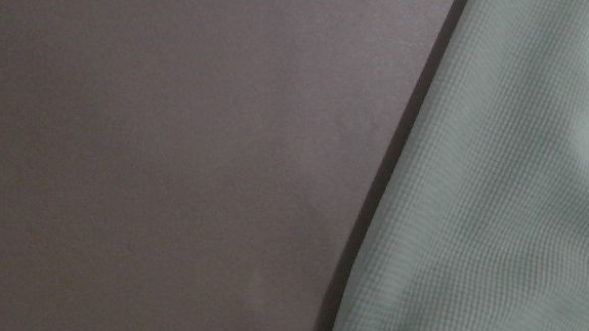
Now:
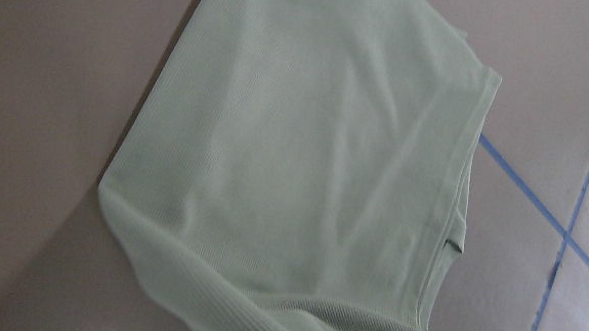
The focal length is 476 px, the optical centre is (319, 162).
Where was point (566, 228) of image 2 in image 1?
out of view
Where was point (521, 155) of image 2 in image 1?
out of view
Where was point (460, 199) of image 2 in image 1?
out of view
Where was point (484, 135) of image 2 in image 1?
out of view
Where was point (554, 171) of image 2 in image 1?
out of view
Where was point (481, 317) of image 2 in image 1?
out of view
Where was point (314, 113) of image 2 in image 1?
out of view
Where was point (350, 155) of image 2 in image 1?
out of view
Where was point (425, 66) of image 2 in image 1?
out of view
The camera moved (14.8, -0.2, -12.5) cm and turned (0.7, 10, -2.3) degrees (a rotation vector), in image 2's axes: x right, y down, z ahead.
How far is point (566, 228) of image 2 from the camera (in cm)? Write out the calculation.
Same point in image 1: out of view, so can't triangulate
Estimated depth ≈ 64.2 cm
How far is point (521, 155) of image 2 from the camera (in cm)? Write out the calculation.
Same point in image 1: out of view, so can't triangulate
Estimated depth ≈ 58.0 cm
